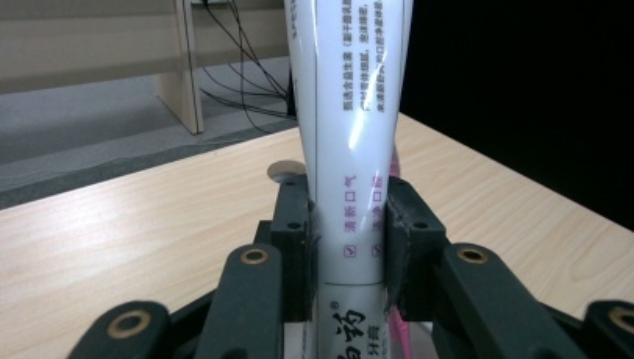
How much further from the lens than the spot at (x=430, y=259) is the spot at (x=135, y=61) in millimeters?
1258

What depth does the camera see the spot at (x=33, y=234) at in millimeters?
280

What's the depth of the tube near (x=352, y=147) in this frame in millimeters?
77

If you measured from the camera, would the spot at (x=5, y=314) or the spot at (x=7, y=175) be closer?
spot at (x=5, y=314)

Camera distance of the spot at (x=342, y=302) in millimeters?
79

